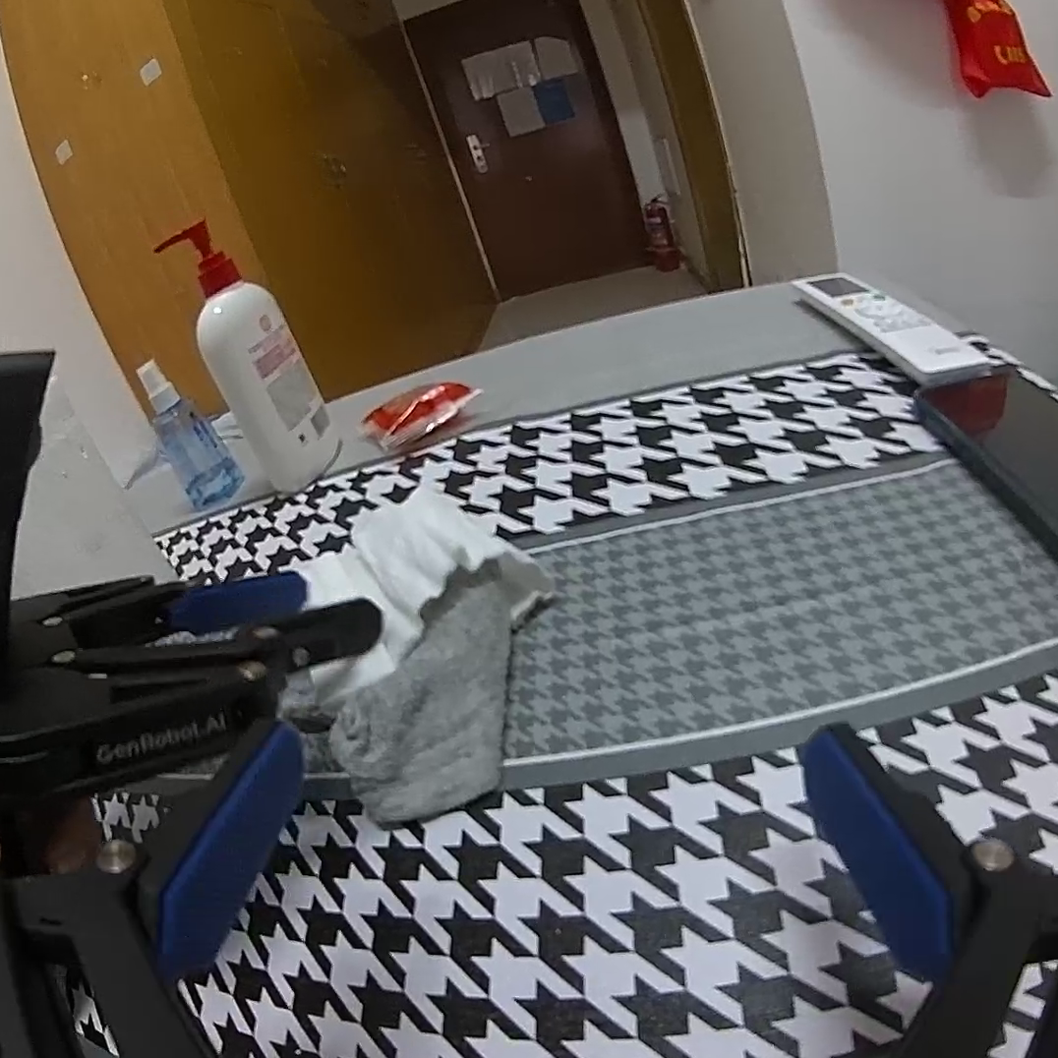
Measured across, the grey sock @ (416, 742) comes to 42 mm.
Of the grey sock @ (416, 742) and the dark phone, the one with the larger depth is the dark phone.
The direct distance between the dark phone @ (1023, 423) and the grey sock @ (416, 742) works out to 281 mm.
